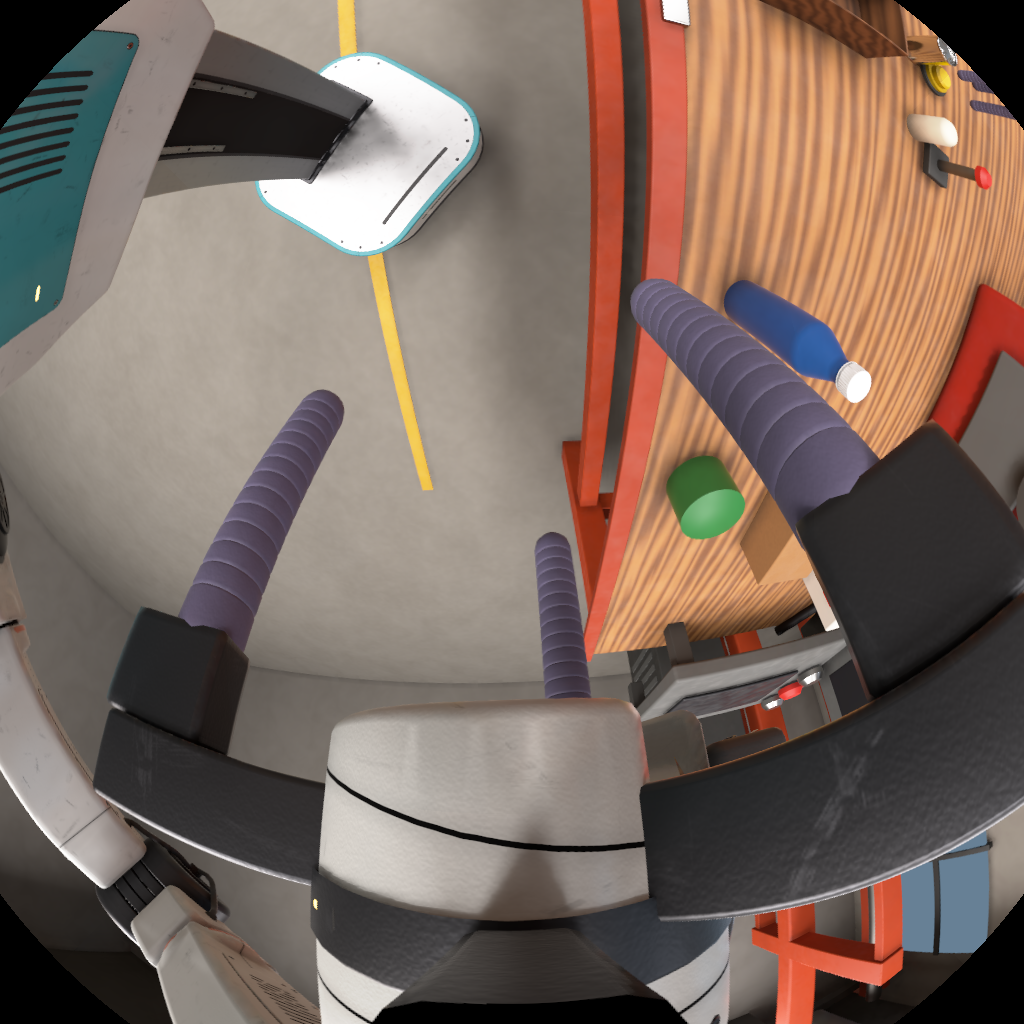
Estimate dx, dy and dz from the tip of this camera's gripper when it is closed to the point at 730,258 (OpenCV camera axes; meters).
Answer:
(0.259, -0.266, 0.195)

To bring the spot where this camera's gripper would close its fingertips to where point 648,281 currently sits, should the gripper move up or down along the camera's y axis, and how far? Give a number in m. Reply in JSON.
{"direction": "up", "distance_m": 0.033}

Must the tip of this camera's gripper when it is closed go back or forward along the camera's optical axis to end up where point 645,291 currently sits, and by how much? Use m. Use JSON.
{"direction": "back", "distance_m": 0.048}

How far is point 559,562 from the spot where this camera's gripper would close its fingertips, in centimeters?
6.3

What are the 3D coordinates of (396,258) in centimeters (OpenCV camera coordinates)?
(-36.6, -80.3, 100.0)

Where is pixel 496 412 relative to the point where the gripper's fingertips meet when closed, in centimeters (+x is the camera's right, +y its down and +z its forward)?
(-5.8, -35.0, 130.9)

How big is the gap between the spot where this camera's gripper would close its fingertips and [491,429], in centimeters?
139.9

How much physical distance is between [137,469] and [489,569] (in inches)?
89.92

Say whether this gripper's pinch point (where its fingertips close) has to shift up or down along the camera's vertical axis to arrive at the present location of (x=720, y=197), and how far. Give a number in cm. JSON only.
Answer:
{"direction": "up", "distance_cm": 31.6}

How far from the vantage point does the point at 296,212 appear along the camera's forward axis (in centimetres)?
66.1

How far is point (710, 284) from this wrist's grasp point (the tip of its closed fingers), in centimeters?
40.4

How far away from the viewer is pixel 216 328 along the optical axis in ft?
3.503

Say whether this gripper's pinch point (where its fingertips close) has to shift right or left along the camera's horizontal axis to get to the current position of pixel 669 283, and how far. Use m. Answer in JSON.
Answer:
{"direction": "right", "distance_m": 0.045}

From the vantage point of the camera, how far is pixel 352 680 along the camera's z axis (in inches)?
143.63

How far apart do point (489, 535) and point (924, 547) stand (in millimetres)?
1953

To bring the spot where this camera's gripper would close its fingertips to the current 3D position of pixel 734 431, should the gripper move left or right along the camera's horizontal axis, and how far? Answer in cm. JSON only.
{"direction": "right", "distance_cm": 3.8}

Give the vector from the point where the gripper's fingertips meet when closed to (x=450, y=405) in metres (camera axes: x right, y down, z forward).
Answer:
(-0.232, -0.374, 1.279)

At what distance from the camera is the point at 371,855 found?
0.029 meters

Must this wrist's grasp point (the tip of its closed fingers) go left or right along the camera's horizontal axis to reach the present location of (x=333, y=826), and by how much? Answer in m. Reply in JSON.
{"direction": "left", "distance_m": 0.021}

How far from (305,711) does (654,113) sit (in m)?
4.695
